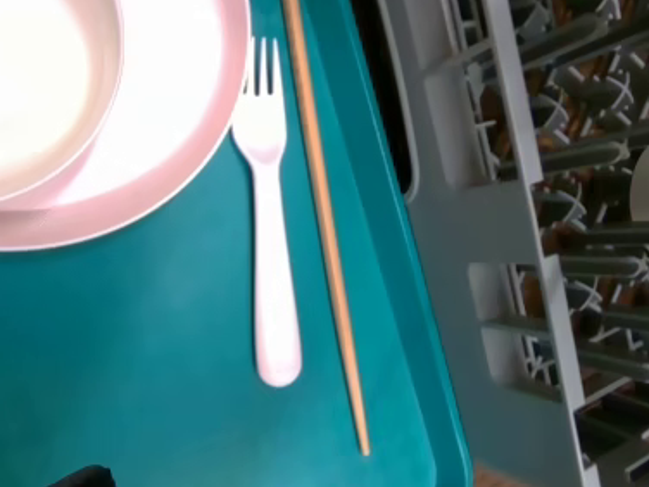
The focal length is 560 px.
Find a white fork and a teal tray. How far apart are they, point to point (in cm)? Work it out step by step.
White fork: pixel (258, 113), depth ≈ 25.7 cm
Teal tray: pixel (38, 365), depth ≈ 23.2 cm
Gap in the image plane ≈ 14.2 cm
Depth gap = 25.7 - 23.2 = 2.5 cm
Distance = √(gap in the image plane² + depth gap²) = √(14.2² + 2.5²) = 14.4 cm
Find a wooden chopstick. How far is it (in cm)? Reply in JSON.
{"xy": [292, 11], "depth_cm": 26.1}
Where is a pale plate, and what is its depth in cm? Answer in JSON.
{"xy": [166, 126], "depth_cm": 24.1}
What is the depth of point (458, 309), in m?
0.280
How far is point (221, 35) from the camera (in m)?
0.242
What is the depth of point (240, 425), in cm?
27.2
